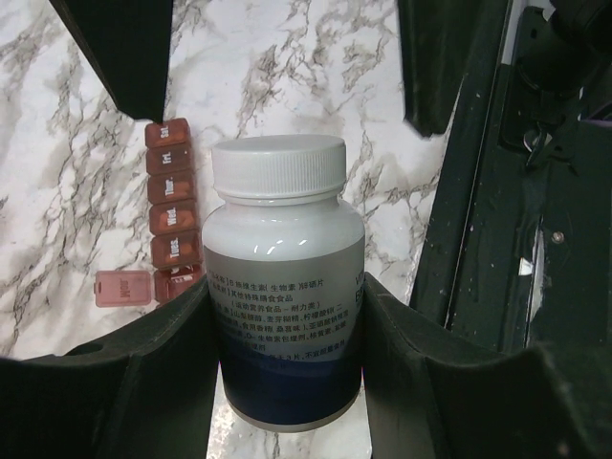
| closer to camera (pixel (106, 423) vs pixel (127, 241)) | Pixel (106, 423). |
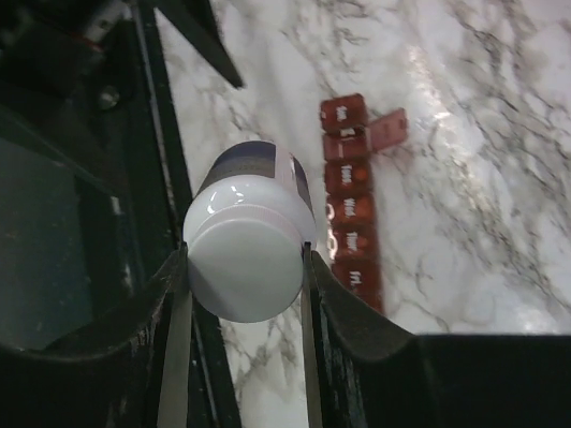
| closer to camera (pixel (514, 195) vs pixel (135, 152)) | Pixel (514, 195). |
